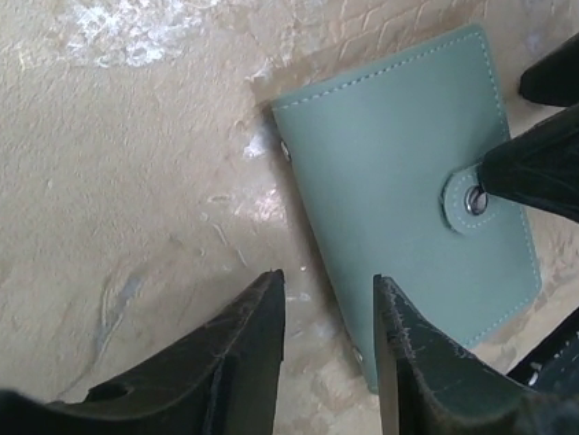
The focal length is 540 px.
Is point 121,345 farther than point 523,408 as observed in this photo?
Yes

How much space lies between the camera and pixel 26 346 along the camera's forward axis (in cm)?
14.5

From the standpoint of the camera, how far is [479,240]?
7.00 inches

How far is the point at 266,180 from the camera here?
0.163 meters

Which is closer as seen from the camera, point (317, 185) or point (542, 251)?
point (317, 185)

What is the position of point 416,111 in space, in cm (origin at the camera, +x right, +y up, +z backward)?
(3.9, 3.2, -15.9)

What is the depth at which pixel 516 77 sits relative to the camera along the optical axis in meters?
0.197

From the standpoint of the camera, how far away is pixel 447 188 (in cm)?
16.5

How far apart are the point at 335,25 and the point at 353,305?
0.087m

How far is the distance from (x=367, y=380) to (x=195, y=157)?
94 millimetres

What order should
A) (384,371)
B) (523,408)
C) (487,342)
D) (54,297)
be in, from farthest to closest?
(487,342), (54,297), (384,371), (523,408)

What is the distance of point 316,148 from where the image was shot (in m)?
0.150

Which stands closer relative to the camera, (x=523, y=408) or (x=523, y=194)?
(x=523, y=408)

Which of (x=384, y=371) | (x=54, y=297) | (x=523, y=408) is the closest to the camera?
(x=523, y=408)

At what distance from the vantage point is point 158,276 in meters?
0.156

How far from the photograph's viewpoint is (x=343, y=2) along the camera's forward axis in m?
0.163

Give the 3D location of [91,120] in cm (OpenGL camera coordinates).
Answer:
(-5.0, 2.5, -14.2)

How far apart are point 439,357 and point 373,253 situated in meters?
0.076

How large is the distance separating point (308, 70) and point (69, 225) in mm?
80

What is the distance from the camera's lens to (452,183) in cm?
16.6

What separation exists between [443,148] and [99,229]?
0.103 meters

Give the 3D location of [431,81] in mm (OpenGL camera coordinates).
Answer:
(44, 42, -160)

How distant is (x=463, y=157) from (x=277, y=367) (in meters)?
0.088
